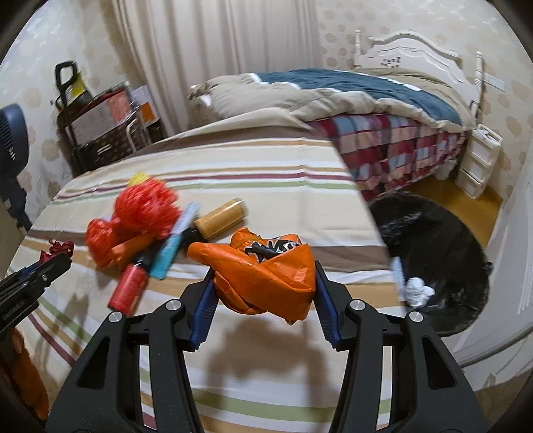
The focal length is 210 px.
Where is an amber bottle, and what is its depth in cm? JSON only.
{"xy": [221, 221], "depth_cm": 20.1}
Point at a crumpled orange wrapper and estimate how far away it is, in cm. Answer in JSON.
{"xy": [266, 272], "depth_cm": 9.1}
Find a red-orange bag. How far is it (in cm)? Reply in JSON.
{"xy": [99, 237], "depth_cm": 16.0}
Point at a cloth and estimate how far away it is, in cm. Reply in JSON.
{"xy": [253, 176], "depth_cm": 28.3}
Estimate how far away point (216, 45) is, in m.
1.400
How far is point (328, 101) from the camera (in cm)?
47.2
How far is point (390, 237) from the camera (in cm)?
33.0
